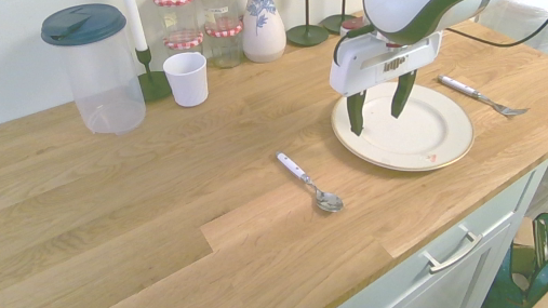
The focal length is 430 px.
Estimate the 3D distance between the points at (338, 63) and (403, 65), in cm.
12.1
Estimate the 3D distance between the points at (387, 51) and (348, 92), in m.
0.082
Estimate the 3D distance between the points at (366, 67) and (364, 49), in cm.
3.2
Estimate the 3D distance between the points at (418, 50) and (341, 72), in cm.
14.6
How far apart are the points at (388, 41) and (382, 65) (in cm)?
4.6
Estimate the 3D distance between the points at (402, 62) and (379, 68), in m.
0.046
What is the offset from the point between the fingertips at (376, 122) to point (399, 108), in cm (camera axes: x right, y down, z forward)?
3.9, -2.4, 0.1
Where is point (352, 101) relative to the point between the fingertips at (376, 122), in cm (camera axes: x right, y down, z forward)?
-4.8, -3.6, -6.5
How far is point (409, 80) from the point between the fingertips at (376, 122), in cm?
8.9
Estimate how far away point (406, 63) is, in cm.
65.1
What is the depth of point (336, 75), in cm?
59.7
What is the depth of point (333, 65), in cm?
59.9
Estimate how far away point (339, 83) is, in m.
0.596
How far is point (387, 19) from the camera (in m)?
0.445
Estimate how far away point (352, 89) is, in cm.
61.1
